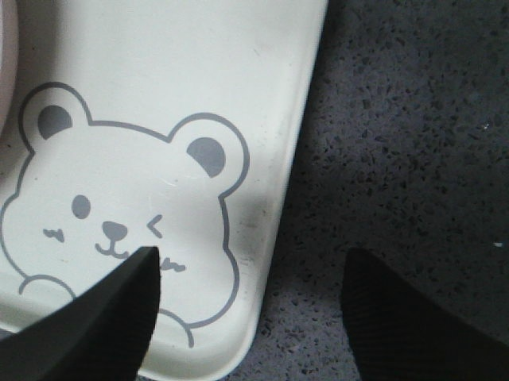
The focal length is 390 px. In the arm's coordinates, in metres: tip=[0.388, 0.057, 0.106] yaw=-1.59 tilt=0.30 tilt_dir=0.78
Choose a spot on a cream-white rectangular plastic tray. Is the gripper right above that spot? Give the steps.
Cream-white rectangular plastic tray: pixel (151, 131)
Where the gripper would land: (272, 239)
Error right in the picture ≈ -0.050 m
Error up in the picture ≈ 0.041 m
Picture right, in the arm's axes = (cos(yaw), sin(yaw)) = (cos(-1.59), sin(-1.59)) = (-0.019, -1.000)
Picture up, in the arm's axes = (-sin(yaw), cos(yaw)) = (1.000, -0.019)
Move = error right * picture right + error up * picture up = -0.050 * (-0.019, -1.000) + 0.041 * (1.000, -0.019) = (0.042, 0.049) m
New position = tip + move = (0.388, 0.057) + (0.042, 0.049) = (0.430, 0.106) m
Length of the move = sqrt(0.042^2 + 0.049^2) = 0.065 m
Lined up (within 0.02 m)? 0.065 >= 0.02, so no
